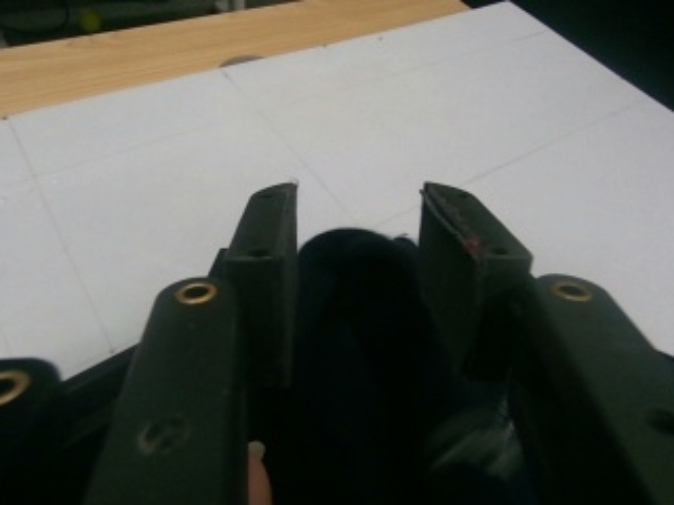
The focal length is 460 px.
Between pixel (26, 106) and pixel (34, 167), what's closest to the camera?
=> pixel (34, 167)
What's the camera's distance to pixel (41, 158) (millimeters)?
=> 220
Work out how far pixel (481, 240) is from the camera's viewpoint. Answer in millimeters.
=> 86
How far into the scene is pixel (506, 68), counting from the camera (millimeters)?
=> 340
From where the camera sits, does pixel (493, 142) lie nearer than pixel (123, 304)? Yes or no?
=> No.
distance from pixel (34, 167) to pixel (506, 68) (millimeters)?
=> 313
